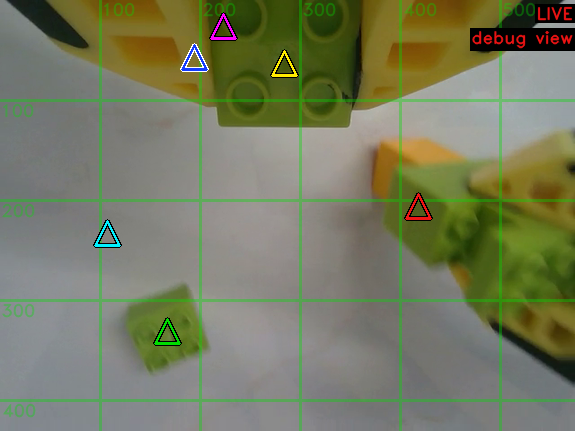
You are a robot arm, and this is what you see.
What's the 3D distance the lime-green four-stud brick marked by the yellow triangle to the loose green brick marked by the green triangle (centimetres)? About 14.4 centimeters.
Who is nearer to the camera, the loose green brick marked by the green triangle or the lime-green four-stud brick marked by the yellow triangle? The lime-green four-stud brick.
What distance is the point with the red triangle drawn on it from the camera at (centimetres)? About 14.9 centimeters.
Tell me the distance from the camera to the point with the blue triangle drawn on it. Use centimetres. About 6.7 centimeters.
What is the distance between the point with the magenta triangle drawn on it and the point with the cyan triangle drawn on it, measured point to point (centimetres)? About 13.2 centimeters.
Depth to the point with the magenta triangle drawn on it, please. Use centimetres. About 7.0 centimeters.
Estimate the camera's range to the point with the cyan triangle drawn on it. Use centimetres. About 16.9 centimeters.
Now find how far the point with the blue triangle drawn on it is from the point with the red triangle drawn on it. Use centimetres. About 11.3 centimeters.
